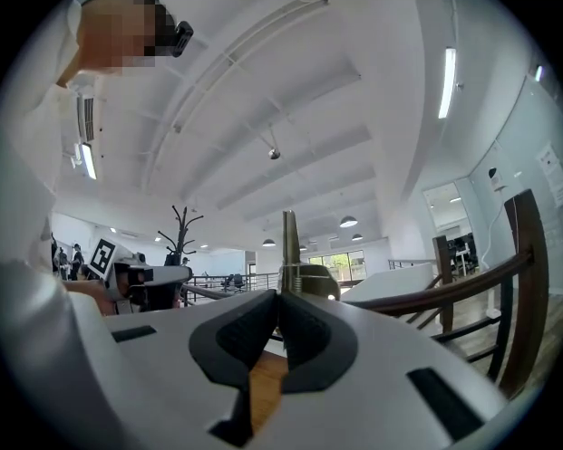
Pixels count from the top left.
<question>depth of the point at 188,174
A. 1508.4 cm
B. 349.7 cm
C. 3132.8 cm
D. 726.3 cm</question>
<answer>B.</answer>
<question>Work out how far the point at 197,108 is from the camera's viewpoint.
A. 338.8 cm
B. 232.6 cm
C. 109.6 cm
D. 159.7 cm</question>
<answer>D.</answer>
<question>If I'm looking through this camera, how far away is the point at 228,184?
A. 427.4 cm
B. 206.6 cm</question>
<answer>A.</answer>
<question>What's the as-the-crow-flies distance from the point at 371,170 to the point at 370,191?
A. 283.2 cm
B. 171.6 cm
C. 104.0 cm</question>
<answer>C.</answer>
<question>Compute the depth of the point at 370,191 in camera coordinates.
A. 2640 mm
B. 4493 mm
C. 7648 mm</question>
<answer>B.</answer>
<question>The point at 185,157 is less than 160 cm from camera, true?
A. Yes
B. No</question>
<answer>B.</answer>
